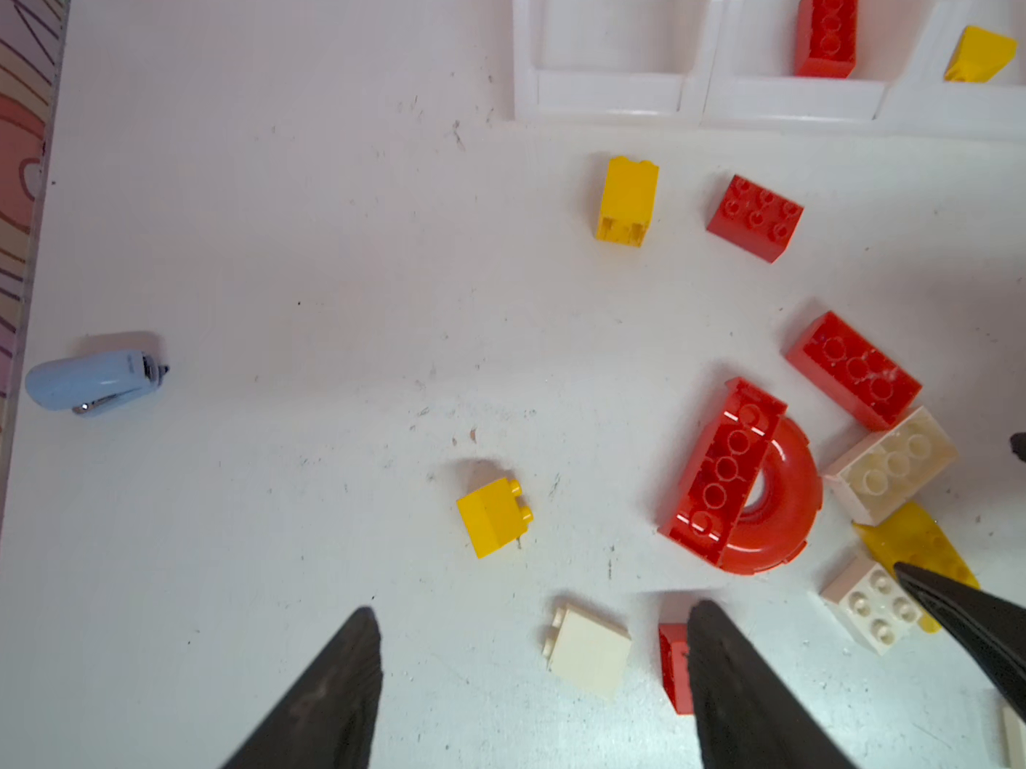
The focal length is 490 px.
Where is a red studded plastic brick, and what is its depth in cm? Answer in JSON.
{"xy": [754, 218], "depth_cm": 30.7}
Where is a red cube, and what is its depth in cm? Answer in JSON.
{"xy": [827, 18], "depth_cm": 32.8}
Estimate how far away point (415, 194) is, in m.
0.34
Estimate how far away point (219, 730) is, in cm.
27.7
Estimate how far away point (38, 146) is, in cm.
41.6
